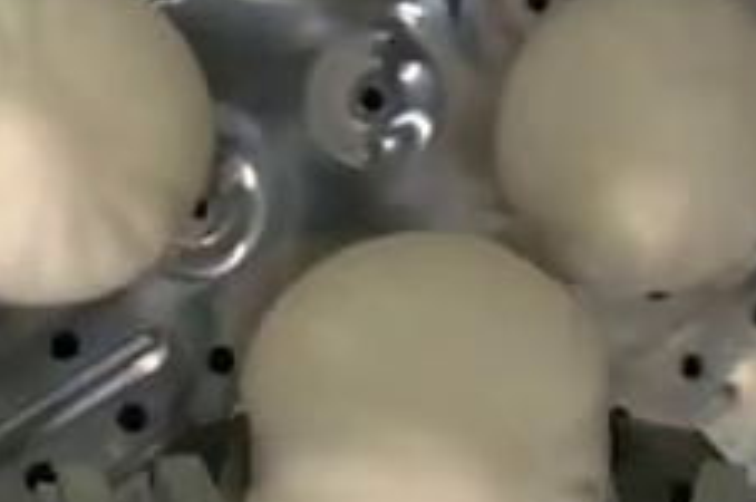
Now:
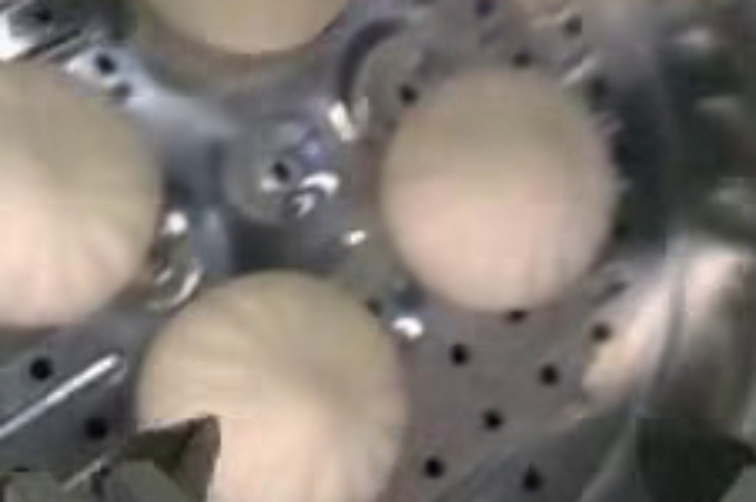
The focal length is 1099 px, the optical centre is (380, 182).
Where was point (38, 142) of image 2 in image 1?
[46, 78]
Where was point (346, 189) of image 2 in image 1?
[452, 125]
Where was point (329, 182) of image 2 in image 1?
[425, 122]
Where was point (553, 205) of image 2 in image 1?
[726, 173]
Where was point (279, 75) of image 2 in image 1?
out of view
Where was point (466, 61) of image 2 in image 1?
out of view
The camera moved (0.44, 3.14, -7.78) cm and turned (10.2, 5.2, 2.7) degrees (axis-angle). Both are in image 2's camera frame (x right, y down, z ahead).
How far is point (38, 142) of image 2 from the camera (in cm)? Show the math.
Match in image 1: (46, 78)
Lens distortion: small
Without the rotation = (46, 78) rotated by (-10.2, -5.2, -2.7) degrees = (-67, 293)
Shift in y = 293 - 142 = 151 px
Pixels from centre = 293 - 182 = 111 px
Depth = (focal length * move down - pixels from centre * move ahead) / shift = (1099 * 3.14 - 111 * (-7.78)) / 151 = (3450.86 - (-863.58)) / 151 = 4314.44 / 151 = 28.6 cm
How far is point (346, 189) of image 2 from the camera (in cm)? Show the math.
Match in image 1: (452, 125)
Lens distortion: small
Without the rotation = (452, 125) rotated by (-10.2, -5.2, -2.7) degrees = (354, 320)
Shift in y = 320 - 189 = 131 px
Pixels from centre = 320 - 182 = 138 px
Depth = (focal length * move down - pixels from centre * move ahead) / shift = (1099 * 3.14 - 138 * (-7.78)) / 131 = (3450.86 - (-1073.64)) / 131 = 4524.5 / 131 = 34.5 cm
